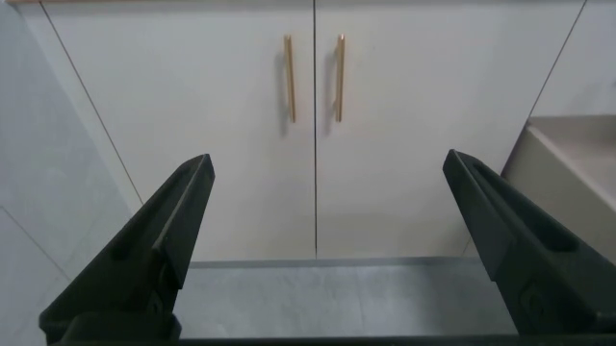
(1) How distant is the cabinet doors located at (318, 116) from the spot at (557, 174)? No need to be exact.
Solution: 40cm.
(2) Looking at this photo, would you say the spot at (332, 268) is nearer to the camera than the cabinet doors located at (318, 116)? Yes or no?
Solution: No.
(3) closest to cam between the spot at (266, 117) and the spot at (260, 279)?
Solution: The spot at (266, 117).
(4) Work out how far the spot at (557, 174) is from the camera's viewpoint. No need to be exact.
Solution: 49cm.
(5) In this photo, does the spot at (49, 67) lie less than 90cm from the point the shot was taken from? Yes or no?
Solution: Yes.
(6) Estimate how far from the lens the spot at (341, 25) is. No need to be exact.
Solution: 44cm.
(7) Could you check if the spot at (399, 15) is closer to the camera than 20cm? Yes or no?
Solution: No.
